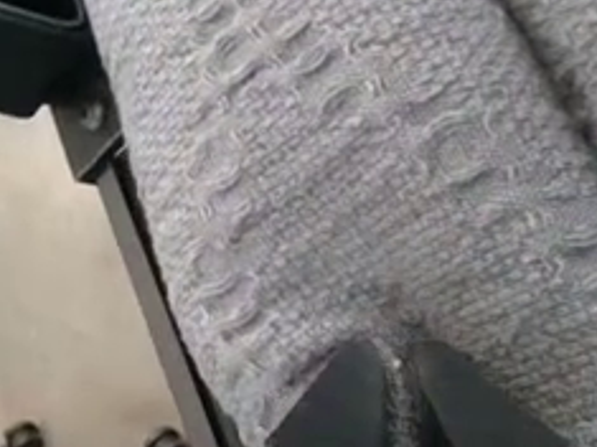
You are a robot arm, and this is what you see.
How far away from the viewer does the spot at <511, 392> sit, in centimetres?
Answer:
10.5 centimetres
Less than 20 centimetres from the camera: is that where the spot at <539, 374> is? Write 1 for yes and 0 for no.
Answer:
1
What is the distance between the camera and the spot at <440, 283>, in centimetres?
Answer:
10.8 centimetres
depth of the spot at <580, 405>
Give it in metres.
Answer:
0.102 metres
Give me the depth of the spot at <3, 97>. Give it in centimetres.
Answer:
20.4 centimetres
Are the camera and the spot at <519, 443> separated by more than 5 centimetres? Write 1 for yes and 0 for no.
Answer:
1
